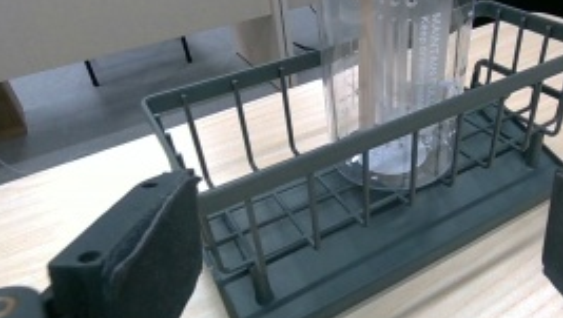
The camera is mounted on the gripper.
1. Which one is farther, camera-wise: the point at x=205, y=283 or the point at x=146, y=213?
The point at x=205, y=283
2. Is the point at x=359, y=110 farther from the camera than the point at x=127, y=148? True or false?
False
3. What depth would a depth sensor at the camera report for the point at x=298, y=68? Give it in cm.
25.5 centimetres
4. How far are the point at x=129, y=175 and the point at x=127, y=148 from each other? Give it in cm.
4.0 centimetres
5. In this picture, how far from the camera is the point at x=182, y=32? Give it in cm.
159.4 centimetres
6. Can you tell if the point at x=129, y=175 is more than 20 centimetres away from the camera? True or false?
True
